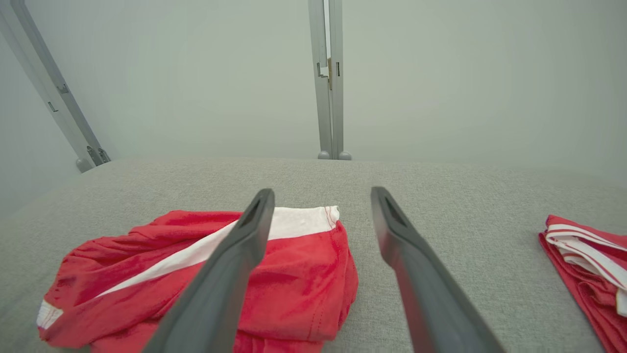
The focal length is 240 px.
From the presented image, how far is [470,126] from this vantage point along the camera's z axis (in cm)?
63.1

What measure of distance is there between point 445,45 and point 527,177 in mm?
356

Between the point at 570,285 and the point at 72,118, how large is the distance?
1376 millimetres

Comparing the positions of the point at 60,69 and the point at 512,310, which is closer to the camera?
the point at 512,310

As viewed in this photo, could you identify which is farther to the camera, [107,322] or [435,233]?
[435,233]

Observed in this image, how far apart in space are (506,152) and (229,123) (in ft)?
2.708

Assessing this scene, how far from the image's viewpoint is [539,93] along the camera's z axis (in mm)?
552

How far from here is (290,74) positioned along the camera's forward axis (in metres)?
0.670

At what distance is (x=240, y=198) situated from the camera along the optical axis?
363 millimetres

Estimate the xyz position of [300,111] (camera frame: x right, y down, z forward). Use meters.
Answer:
(-0.039, -0.194, 0.722)

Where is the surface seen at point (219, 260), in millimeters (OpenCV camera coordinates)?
(-28, 25, 72)

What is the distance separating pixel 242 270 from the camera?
0.246 ft

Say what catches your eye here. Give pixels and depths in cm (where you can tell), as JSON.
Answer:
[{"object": "garment", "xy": [303, 274], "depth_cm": 19.0}, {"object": "jersey", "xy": [587, 259]}]

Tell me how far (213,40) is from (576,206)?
840 mm

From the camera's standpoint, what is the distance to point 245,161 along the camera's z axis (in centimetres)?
48.2

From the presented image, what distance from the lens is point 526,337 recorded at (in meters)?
0.184

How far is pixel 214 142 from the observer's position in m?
0.857

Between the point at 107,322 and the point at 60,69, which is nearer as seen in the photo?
the point at 107,322
